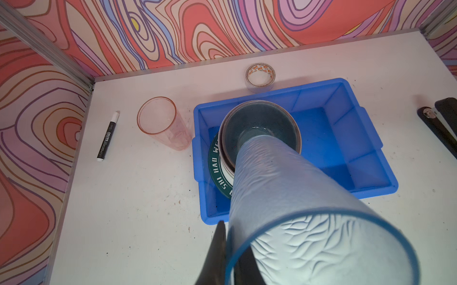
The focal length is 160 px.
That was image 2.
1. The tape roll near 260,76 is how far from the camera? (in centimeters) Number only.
51.1
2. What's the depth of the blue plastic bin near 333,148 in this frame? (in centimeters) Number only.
41.3
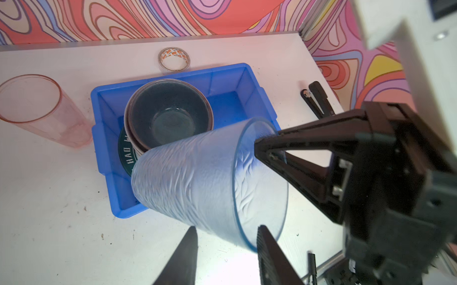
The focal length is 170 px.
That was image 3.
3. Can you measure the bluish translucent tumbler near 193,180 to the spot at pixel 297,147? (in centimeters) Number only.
7.7
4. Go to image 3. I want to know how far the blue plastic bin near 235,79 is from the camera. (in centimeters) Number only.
47.5
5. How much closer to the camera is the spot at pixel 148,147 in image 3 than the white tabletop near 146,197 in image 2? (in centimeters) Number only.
14.8
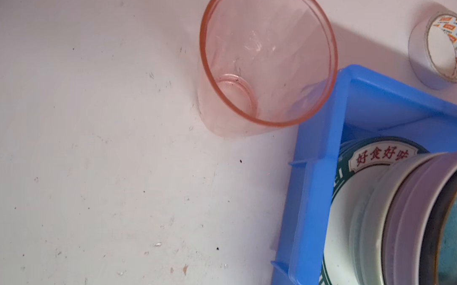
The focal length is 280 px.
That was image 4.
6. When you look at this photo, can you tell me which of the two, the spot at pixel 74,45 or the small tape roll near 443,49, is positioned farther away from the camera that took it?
small tape roll near 443,49
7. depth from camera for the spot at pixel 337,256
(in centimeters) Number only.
26.4
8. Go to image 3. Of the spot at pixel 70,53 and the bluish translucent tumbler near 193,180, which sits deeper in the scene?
spot at pixel 70,53
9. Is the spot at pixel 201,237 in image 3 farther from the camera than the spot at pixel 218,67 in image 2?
no
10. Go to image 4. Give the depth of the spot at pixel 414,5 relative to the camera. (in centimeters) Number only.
36.6
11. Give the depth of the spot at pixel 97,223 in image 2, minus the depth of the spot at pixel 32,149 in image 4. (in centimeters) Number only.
14.5
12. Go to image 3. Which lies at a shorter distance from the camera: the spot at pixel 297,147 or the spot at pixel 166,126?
spot at pixel 297,147
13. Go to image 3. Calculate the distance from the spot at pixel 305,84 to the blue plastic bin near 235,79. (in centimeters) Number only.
30.0
